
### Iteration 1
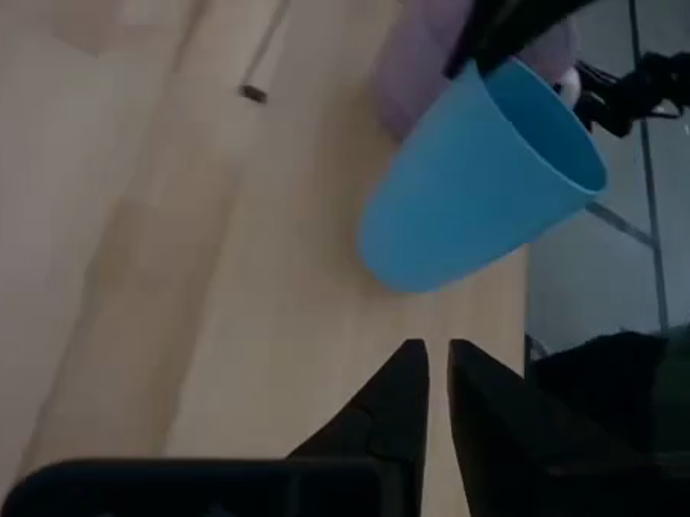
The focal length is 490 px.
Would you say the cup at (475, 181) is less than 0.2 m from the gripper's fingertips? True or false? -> True

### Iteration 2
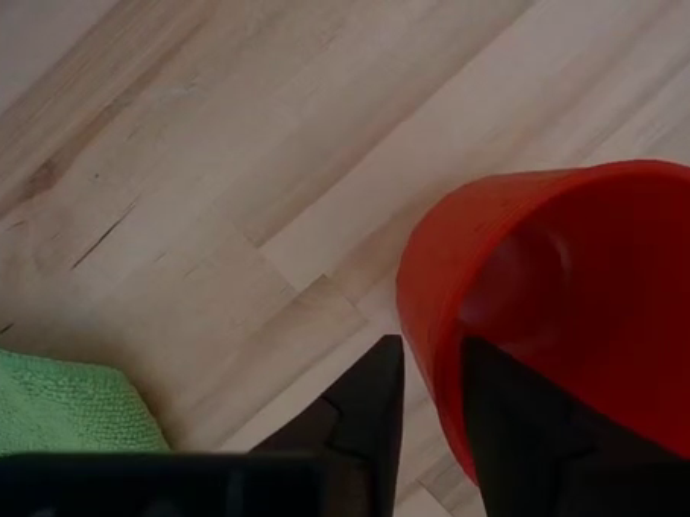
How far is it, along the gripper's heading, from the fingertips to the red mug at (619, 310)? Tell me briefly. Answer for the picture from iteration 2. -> Estimated 0.045 m.

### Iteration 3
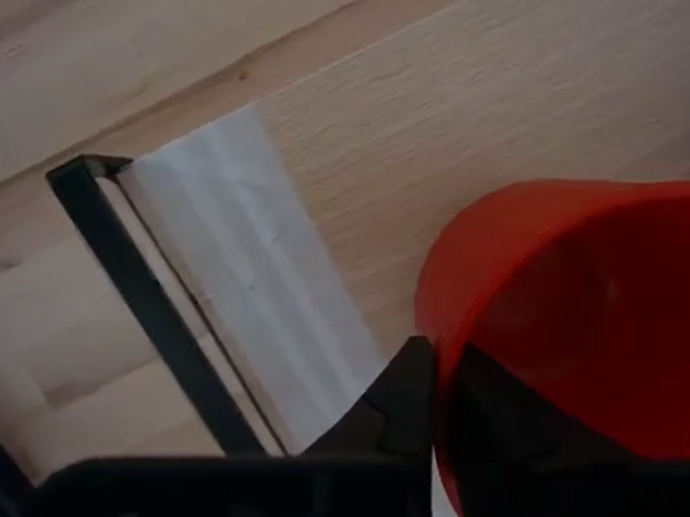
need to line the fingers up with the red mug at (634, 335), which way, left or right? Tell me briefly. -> Looks like right.

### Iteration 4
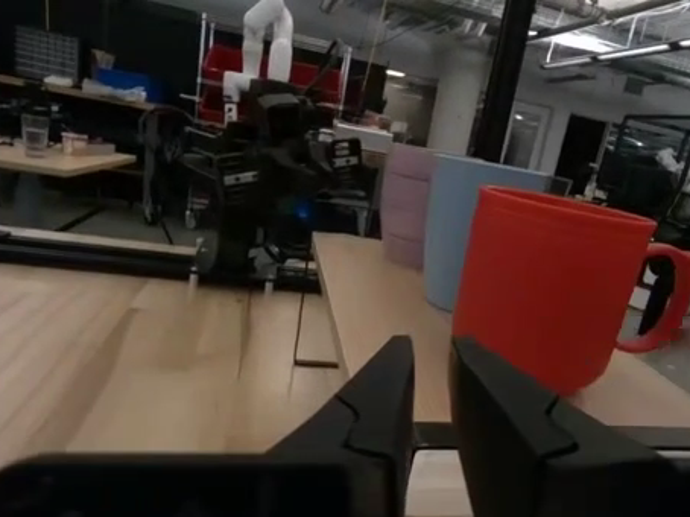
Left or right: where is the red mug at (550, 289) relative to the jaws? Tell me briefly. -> Looks like right.
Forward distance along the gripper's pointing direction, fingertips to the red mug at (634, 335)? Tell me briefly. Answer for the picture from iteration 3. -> Roughly 0.045 m ahead of the tips.
